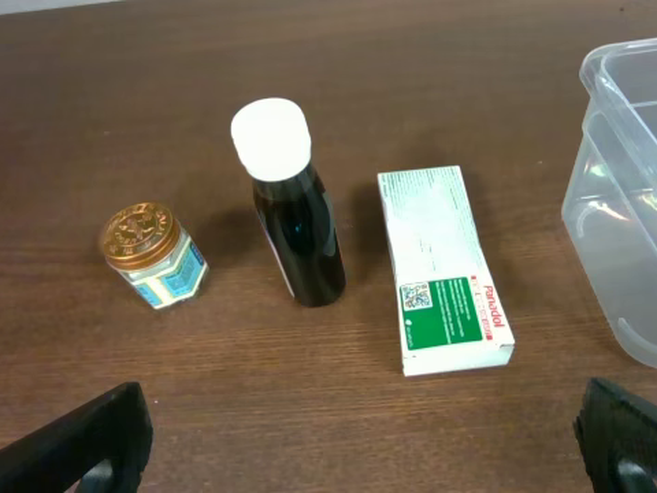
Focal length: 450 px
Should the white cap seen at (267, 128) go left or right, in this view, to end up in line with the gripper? Right
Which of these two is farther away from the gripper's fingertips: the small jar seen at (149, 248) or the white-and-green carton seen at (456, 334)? The small jar
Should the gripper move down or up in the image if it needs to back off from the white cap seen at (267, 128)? Down
